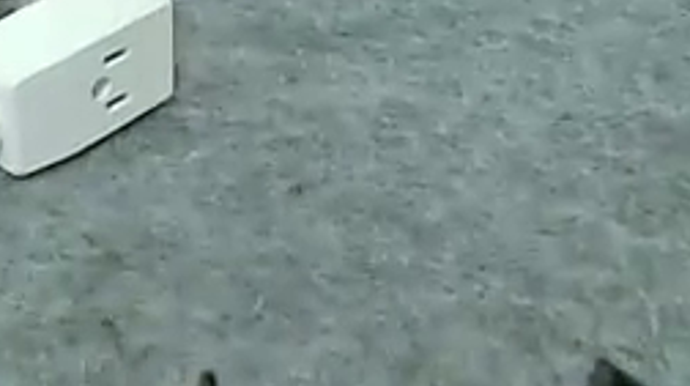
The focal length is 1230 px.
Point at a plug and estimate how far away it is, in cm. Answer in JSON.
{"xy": [69, 69], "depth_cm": 27.1}
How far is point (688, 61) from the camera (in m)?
0.363
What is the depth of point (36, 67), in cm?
26.4
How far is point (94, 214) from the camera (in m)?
0.274
